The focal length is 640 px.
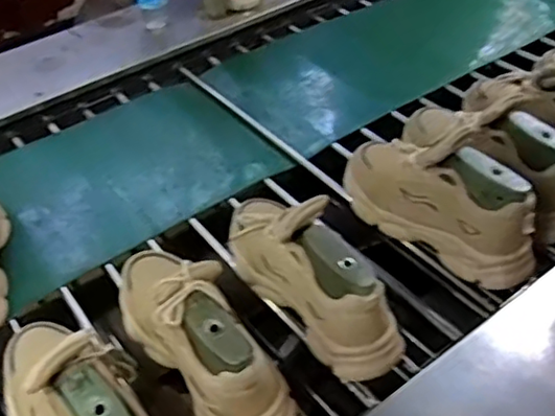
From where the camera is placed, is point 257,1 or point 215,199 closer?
point 215,199

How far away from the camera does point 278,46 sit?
4.474 ft

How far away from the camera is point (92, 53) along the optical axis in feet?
4.17

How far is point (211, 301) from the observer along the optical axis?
65.7cm

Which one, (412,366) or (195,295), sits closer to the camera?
(195,295)

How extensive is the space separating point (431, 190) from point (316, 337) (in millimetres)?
246

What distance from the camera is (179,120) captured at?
1149 mm

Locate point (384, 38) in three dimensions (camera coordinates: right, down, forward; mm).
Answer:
(247, -394, 1493)

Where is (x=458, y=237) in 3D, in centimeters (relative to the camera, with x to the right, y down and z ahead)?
(22.9, 3.8, 82.2)

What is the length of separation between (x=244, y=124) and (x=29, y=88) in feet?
1.35

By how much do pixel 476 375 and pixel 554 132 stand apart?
350mm

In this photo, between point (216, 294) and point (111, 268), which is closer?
point (216, 294)

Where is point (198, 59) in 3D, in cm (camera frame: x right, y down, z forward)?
(-16.3, -30.5, 130.2)

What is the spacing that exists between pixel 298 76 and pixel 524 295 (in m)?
0.66

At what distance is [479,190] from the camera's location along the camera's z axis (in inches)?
31.30

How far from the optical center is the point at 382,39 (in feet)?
4.87

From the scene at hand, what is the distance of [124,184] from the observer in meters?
1.02

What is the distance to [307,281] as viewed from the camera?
28.64 inches

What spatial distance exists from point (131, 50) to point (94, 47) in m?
0.07

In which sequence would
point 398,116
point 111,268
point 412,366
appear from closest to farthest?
point 412,366, point 111,268, point 398,116

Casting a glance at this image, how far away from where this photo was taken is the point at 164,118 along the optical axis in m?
1.16

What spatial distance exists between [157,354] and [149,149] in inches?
17.17

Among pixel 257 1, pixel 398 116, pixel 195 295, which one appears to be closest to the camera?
pixel 195 295
